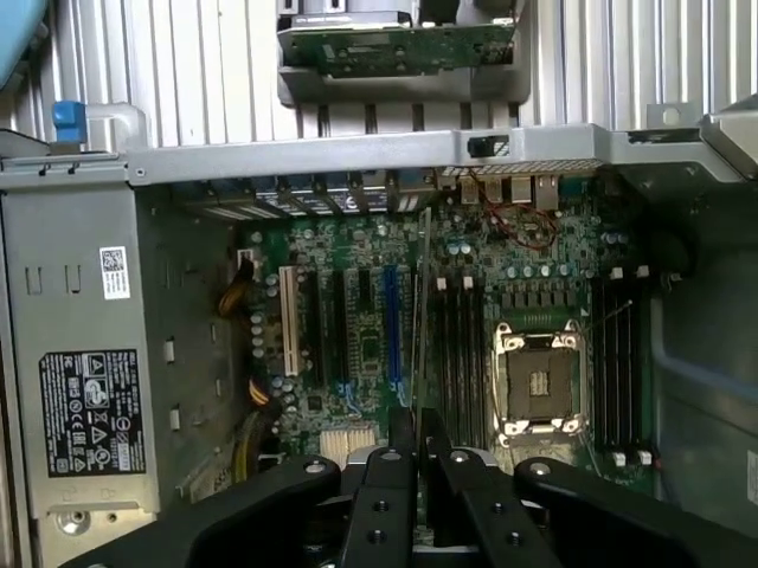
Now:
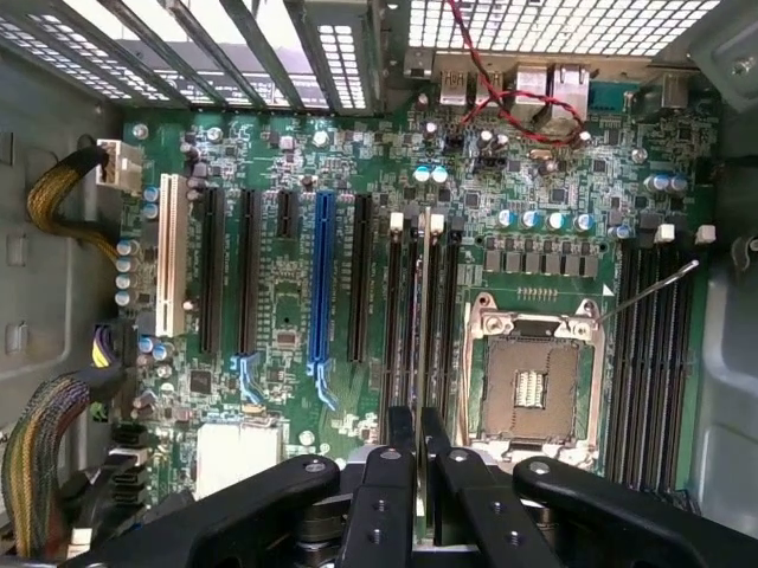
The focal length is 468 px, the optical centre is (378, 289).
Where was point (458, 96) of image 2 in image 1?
[473, 197]
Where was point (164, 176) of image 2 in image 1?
[281, 269]
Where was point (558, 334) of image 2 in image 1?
[554, 345]
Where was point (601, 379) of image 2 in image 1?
[585, 371]
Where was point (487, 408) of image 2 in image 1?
[512, 399]
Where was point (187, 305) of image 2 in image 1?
[305, 353]
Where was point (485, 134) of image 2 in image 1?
[492, 218]
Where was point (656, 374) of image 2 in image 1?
[622, 364]
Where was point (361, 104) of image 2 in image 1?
[411, 210]
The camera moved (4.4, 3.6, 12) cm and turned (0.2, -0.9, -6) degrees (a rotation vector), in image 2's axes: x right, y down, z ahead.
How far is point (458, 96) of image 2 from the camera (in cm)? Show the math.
In image 1: (473, 197)
Lens distortion: small
With the camera's turn undone = (473, 197) rotated by (-0.2, 0.9, 6) degrees = (490, 209)
Disparity in y = 209 - 96 = 113 px
Pixels from centre = 209 - 289 = -80 px
Depth = (focal length * move down - pixels from centre * move ahead) / disparity = (468 * 3.6 - (-80) * 12) / 113 = (1684.8 - (-960)) / 113 = 2644.8 / 113 = 23.4 cm
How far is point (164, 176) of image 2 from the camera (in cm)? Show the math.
In image 1: (281, 269)
Lens distortion: small
With the camera's turn undone = (281, 269) rotated by (-0.2, 0.9, 6) degrees = (291, 261)
Disparity in x = 291 - 164 = 127 px
Pixels from centre = 291 - 378 = -87 px
Depth = (focal length * move right - pixels from centre * move ahead) / disparity = (468 * 4.4 - (-87) * 12) / 127 = (2059.2 - (-1044)) / 127 = 3103.2 / 127 = 24.4 cm
